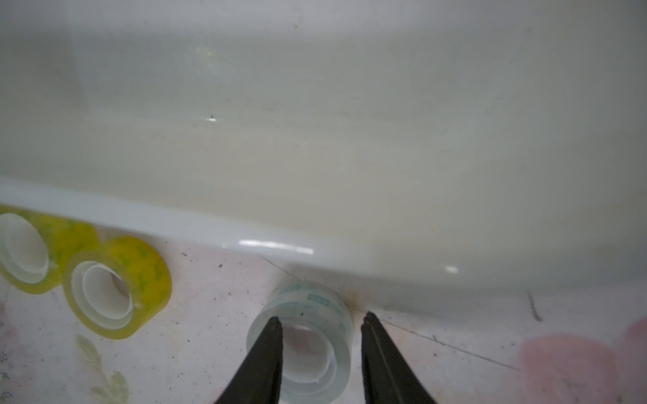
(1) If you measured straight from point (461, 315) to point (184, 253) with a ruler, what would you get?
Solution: That's roughly 139 mm.
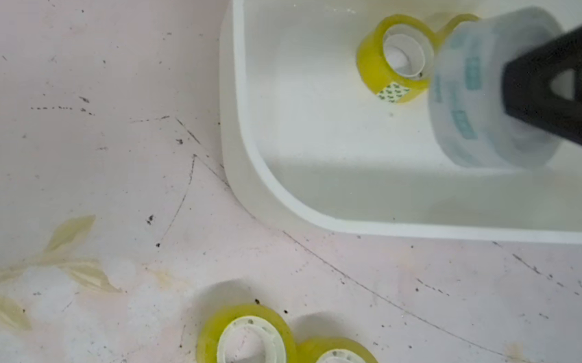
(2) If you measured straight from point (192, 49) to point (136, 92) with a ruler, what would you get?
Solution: That's roughly 44 mm.
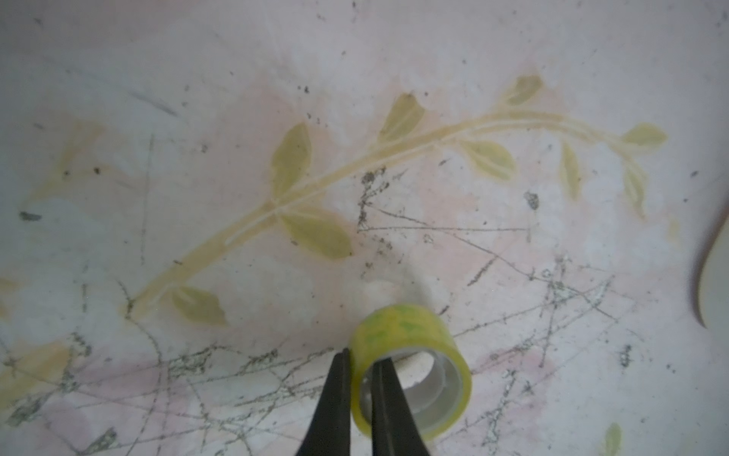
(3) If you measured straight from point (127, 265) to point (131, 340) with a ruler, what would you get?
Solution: That's roughly 25 mm.
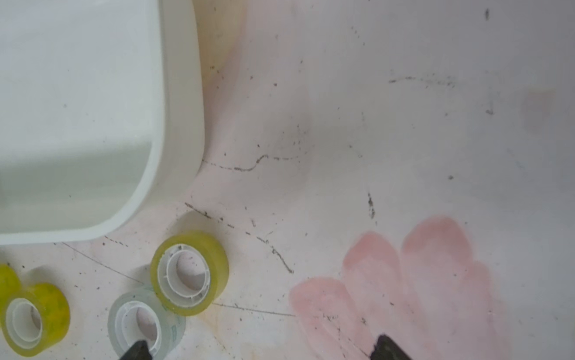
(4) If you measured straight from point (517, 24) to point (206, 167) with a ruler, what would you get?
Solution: That's roughly 184 mm.
